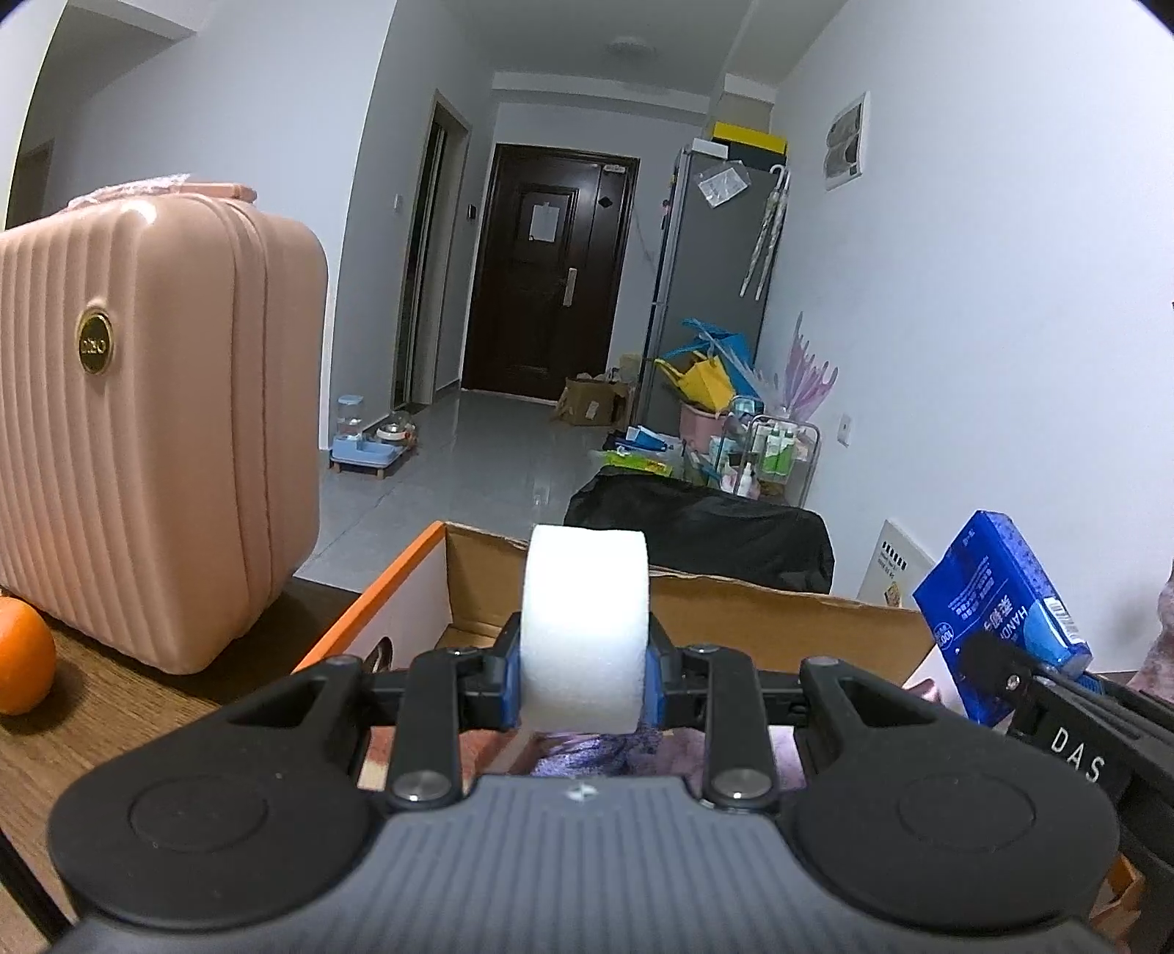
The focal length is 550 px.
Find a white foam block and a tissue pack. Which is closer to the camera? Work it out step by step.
White foam block: at (586, 624), depth ≈ 12.4 cm
Tissue pack: at (998, 602), depth ≈ 15.8 cm
Comparison: 12.4 < 15.8
Answer: white foam block
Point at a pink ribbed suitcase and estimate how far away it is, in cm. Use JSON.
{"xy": [147, 425], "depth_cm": 16.2}
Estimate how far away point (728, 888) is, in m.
0.04
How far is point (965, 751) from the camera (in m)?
0.06
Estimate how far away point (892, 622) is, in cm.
28.9
